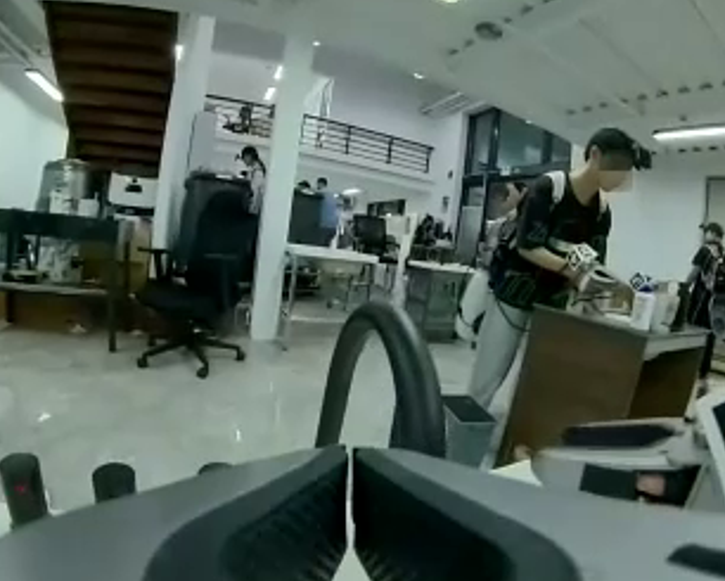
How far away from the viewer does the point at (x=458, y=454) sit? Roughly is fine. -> 139 centimetres
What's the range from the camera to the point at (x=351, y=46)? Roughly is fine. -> 287 centimetres
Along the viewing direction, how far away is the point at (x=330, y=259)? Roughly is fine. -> 287 centimetres
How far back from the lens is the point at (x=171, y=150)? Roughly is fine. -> 267 centimetres
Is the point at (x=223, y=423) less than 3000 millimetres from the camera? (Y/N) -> Y
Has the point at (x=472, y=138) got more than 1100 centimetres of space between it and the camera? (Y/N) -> N
